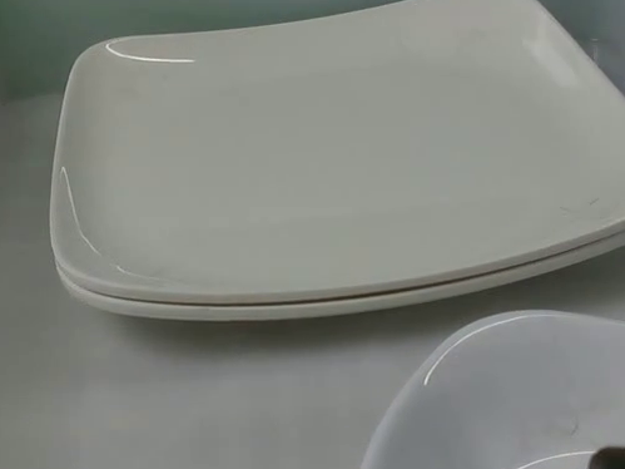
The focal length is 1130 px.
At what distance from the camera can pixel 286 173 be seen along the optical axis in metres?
0.480

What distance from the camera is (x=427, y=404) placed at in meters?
0.317

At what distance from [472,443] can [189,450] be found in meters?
0.093

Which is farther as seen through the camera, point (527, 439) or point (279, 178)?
point (279, 178)

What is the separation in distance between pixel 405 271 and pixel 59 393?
4.99 inches

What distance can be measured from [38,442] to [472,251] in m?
0.166

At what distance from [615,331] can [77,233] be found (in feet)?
0.680

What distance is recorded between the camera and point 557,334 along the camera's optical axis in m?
0.326

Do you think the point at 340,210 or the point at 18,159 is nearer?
the point at 340,210

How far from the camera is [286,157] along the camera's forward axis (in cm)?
49.2

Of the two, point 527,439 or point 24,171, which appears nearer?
point 527,439

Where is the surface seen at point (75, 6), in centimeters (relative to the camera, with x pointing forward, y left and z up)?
(57.7, 12.2, 11.7)

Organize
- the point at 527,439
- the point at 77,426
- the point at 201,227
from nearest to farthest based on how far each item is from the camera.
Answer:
the point at 527,439 < the point at 77,426 < the point at 201,227

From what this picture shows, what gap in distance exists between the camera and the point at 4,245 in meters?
0.469

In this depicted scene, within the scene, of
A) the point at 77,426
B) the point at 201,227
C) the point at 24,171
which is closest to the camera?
the point at 77,426

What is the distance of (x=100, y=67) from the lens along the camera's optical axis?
1.823 ft

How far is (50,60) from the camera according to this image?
591 millimetres

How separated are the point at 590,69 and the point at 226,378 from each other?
8.49 inches

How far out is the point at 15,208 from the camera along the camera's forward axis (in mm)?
493

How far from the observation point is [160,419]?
0.368 m

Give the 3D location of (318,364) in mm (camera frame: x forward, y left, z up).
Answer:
(386, -2, -44)

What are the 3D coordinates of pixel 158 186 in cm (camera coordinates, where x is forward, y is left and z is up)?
(47.7, 6.5, 2.1)
